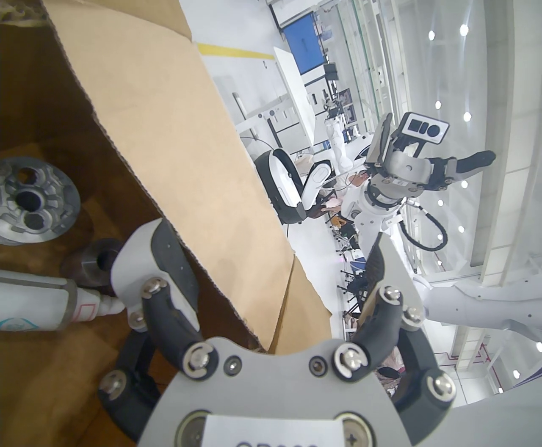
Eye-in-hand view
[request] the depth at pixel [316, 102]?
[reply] Approximately 2.47 m.
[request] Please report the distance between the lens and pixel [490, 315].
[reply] Approximately 0.40 m.
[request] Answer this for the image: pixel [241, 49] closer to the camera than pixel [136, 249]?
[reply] No.
